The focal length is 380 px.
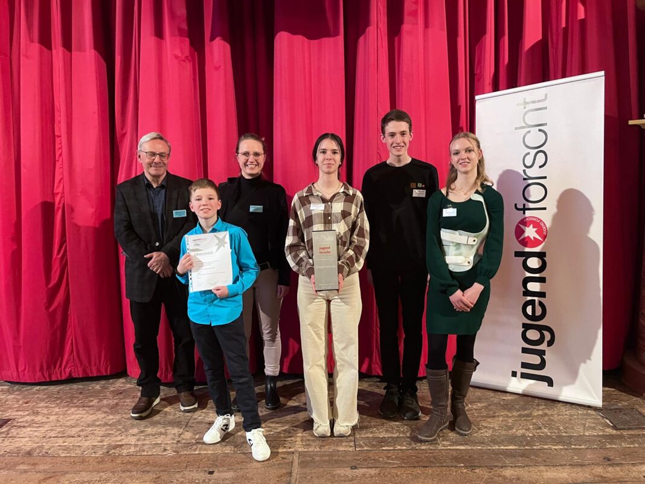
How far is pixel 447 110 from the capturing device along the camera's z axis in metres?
2.60

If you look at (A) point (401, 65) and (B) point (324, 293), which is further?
(A) point (401, 65)

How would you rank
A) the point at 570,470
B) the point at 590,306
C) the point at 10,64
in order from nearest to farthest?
1. the point at 570,470
2. the point at 590,306
3. the point at 10,64

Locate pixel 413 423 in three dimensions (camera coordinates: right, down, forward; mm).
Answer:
(502, 1001, 2100)

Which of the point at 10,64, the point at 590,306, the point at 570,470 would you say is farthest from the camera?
the point at 10,64

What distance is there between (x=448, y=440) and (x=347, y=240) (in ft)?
3.74

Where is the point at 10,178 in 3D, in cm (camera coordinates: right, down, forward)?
(-219, -44, 267)

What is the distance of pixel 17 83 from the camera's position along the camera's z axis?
8.80ft

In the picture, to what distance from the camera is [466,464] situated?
1752 mm

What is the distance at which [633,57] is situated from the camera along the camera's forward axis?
2.58 meters

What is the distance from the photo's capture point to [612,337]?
2.69 metres

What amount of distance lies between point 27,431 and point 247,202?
178 cm

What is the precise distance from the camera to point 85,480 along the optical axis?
5.65 feet

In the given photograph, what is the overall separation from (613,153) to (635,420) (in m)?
1.67

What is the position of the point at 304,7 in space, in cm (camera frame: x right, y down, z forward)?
(-12, -158, 256)

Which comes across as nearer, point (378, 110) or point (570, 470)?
point (570, 470)

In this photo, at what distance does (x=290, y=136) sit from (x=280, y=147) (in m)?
0.10

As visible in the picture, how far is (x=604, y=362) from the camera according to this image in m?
2.70

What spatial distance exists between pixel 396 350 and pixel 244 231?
42.8 inches

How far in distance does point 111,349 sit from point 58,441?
820mm

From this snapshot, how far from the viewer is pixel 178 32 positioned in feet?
8.45

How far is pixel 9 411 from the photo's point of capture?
2363 mm
